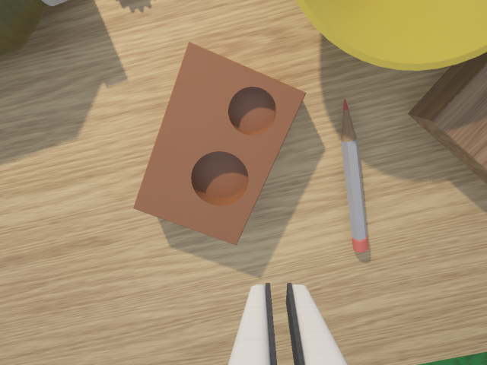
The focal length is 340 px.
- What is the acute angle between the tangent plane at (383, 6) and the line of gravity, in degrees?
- 41°.
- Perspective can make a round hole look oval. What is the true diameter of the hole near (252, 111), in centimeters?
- 2.6 cm.
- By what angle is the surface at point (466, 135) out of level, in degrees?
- 0°.
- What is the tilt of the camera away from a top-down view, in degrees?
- 19°.
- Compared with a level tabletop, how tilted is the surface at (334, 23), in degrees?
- 55°.
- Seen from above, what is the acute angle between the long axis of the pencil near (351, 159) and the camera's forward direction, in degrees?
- 10°.
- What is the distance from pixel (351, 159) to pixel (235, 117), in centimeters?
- 7.7 cm.
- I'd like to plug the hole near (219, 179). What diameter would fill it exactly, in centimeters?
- 3.2 cm.
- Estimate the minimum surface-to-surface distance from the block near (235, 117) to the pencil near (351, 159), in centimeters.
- 2.8 cm.
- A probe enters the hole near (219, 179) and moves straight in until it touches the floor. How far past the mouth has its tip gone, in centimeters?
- 1.2 cm.
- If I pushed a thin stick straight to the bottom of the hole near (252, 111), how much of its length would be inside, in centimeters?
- 0.9 cm.
